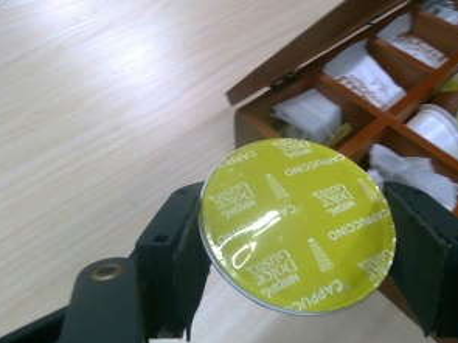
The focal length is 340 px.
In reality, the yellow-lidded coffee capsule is forty-seven millimetres wide.
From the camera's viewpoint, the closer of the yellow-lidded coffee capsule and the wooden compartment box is the yellow-lidded coffee capsule.
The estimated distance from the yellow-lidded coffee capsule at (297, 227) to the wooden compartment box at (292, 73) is one hundred seventy millimetres.
